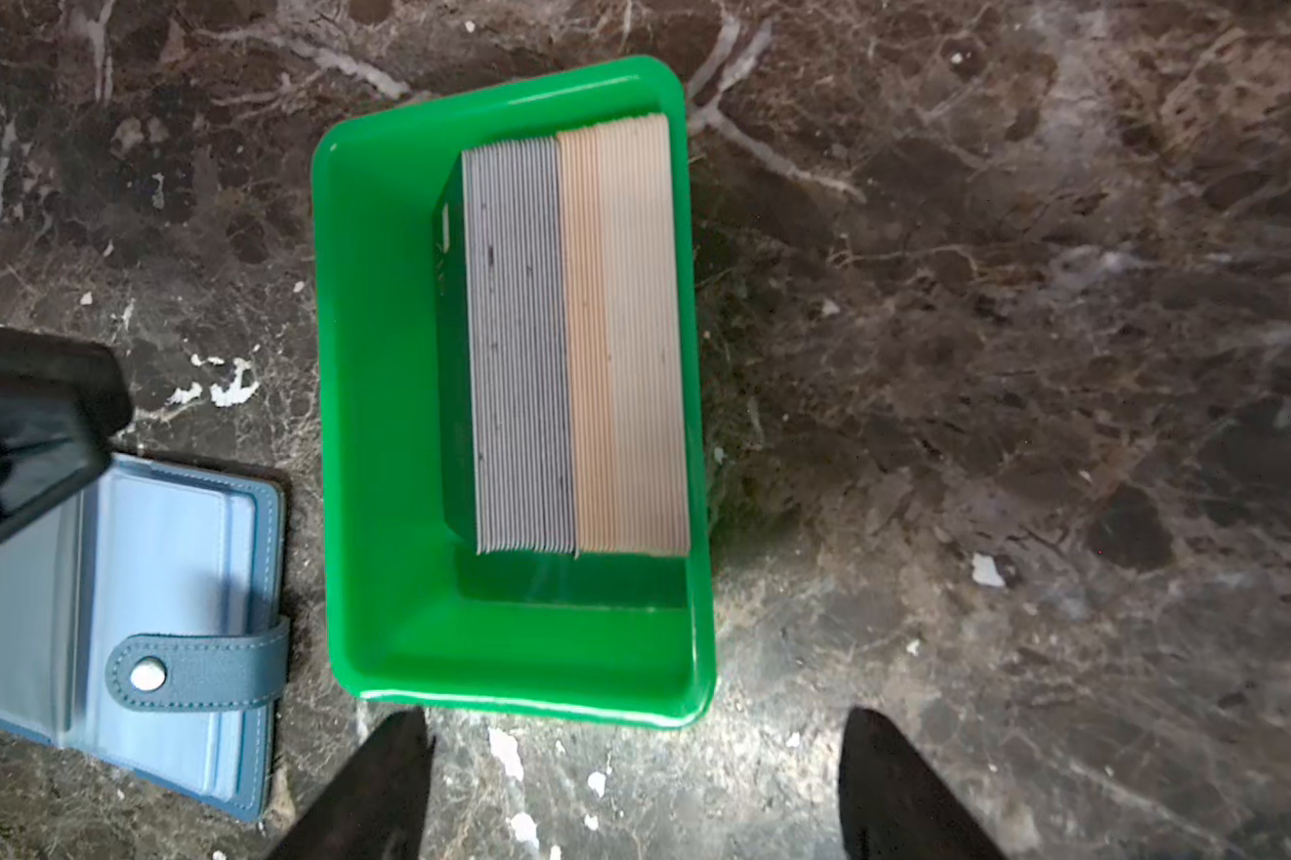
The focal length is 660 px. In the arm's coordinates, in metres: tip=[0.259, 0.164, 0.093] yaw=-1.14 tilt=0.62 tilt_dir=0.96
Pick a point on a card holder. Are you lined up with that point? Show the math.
Card holder: at (124, 645)
Spot straight below the gripper: (692, 649)
Offset right in the image: about -0.174 m
Offset up in the image: about -0.019 m
Image right, in the arm's axes = (cos(yaw), sin(yaw)) = (cos(-1.14), sin(-1.14)) = (0.418, -0.909)
Image up, in the arm's axes = (-sin(yaw), cos(yaw)) = (0.909, 0.418)
Move = offset right * image right + offset up * image up = -0.174 * (0.418, -0.909) + (-0.019) * (0.909, 0.418) = (-0.090, 0.150) m
Target = tip + move = (0.259, 0.164) + (-0.090, 0.150) = (0.169, 0.314) m
Distance to move = sqrt((-0.090)^2 + 0.150^2) = 0.175 m
Lined up (within 0.02 m)? 0.175 >= 0.02, so no
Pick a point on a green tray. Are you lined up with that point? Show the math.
Green tray: at (515, 633)
Spot straight below the gripper: (692, 649)
Offset right in the image: about -0.053 m
Offset up in the image: about -0.009 m, after correcting for the viewing angle (in raw pixels, the point is above the landing spot)
Image right, in the arm's axes = (cos(yaw), sin(yaw)) = (cos(-1.14), sin(-1.14)) = (0.418, -0.909)
Image up, in the arm's axes = (-sin(yaw), cos(yaw)) = (0.909, 0.418)
Move = offset right * image right + offset up * image up = -0.053 * (0.418, -0.909) + (-0.009) * (0.909, 0.418) = (-0.030, 0.044) m
Target = tip + move = (0.259, 0.164) + (-0.030, 0.044) = (0.229, 0.208) m
Distance to move = sqrt((-0.030)^2 + 0.044^2) = 0.053 m
Lined up (within 0.02 m)? 0.053 >= 0.02, so no
